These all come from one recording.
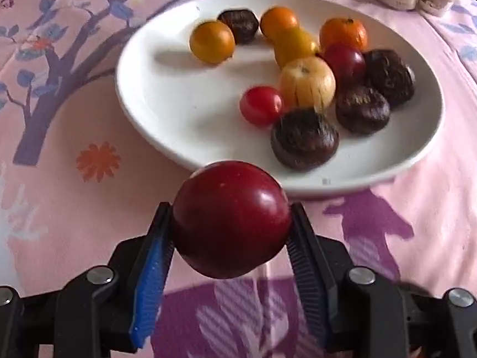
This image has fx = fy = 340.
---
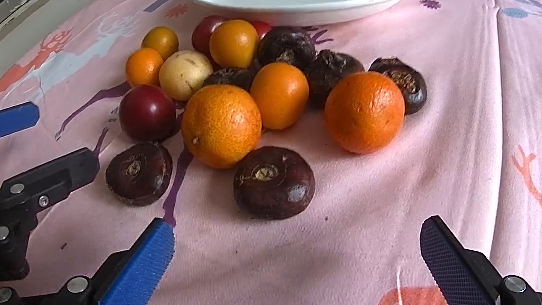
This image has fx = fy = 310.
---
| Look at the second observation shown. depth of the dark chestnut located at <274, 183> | 15 centimeters |
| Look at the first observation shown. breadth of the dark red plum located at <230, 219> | 4 centimeters |
